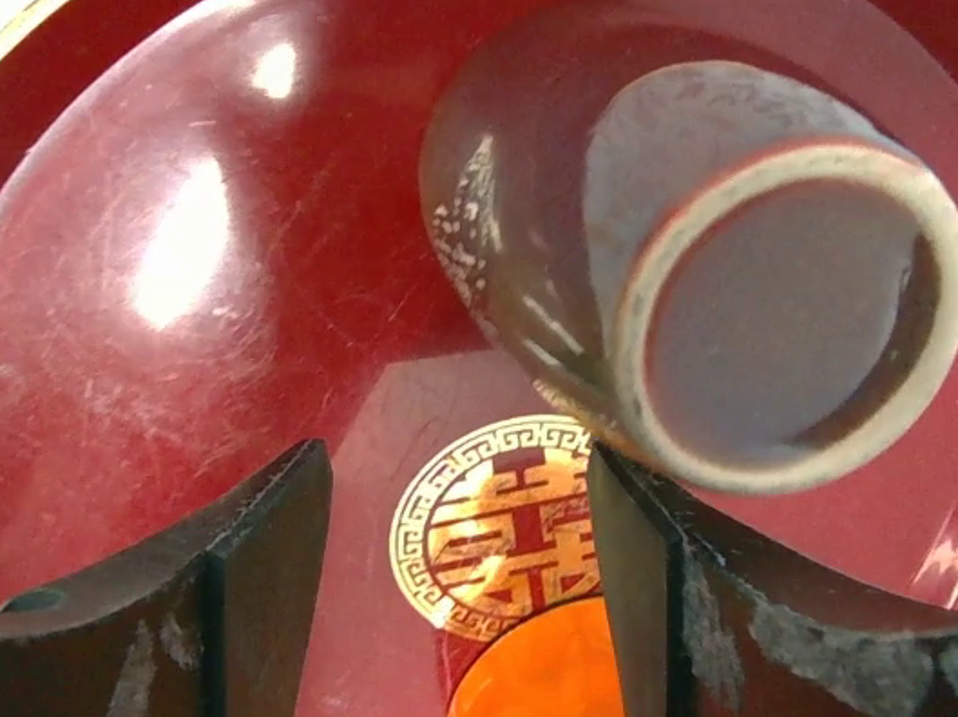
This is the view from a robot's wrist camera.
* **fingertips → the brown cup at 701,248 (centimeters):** 7.0
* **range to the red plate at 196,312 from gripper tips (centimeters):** 6.3
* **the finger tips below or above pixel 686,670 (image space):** above
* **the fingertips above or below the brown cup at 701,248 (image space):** below
